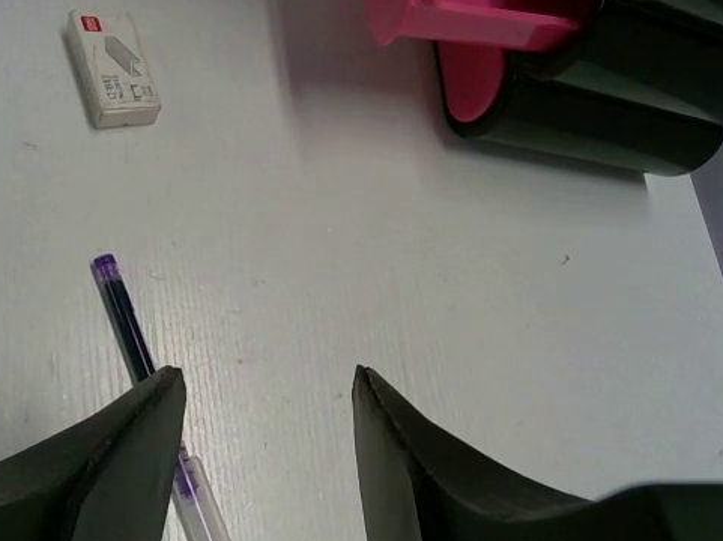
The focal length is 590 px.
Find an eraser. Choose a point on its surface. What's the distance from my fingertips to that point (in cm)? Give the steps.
Where the fingertips would meet: at (267, 382), depth ≈ 14.9 cm
Eraser: at (116, 78), depth ≈ 27.8 cm
Ahead = object depth - fingertip depth = 27.8 - 14.9 = 12.9 cm
Right of the fingertips ≈ -7.7 cm
Down from the fingertips ≈ -13.0 cm
Straight-line distance = sqrt(ahead^2 + right^2 + down^2) = sqrt(12.9^2 + (-7.7)^2 + (-13.0)^2) = 19.9 cm
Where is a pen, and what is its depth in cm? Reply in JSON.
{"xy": [206, 532], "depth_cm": 25.4}
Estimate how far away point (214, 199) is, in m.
0.30
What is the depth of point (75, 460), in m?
0.09
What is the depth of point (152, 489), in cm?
11.7
